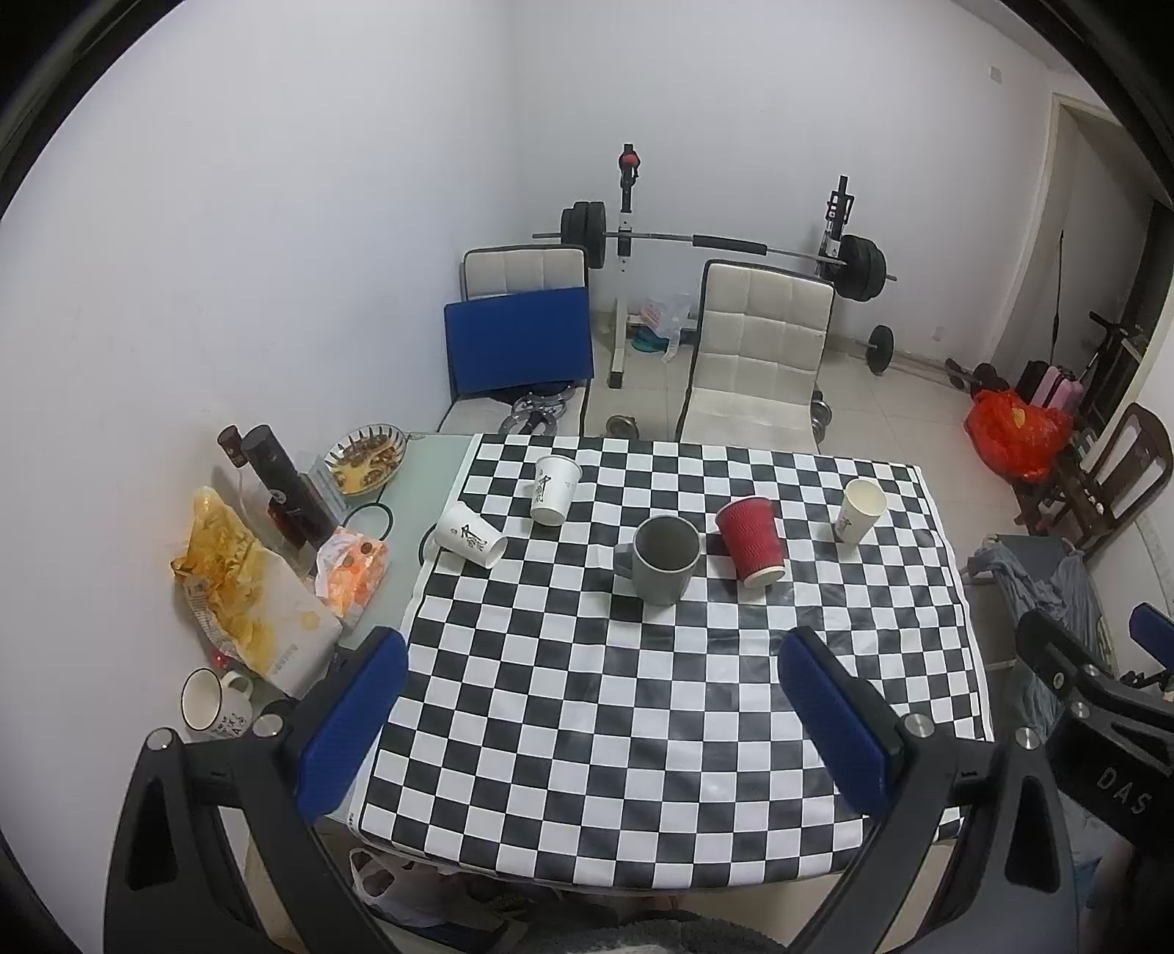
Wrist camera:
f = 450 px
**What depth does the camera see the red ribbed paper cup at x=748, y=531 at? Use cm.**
59.1

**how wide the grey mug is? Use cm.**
10.9

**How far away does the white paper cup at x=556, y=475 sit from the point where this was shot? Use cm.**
67.8

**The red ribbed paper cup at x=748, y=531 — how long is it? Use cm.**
12.3

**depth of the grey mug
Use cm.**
54.7

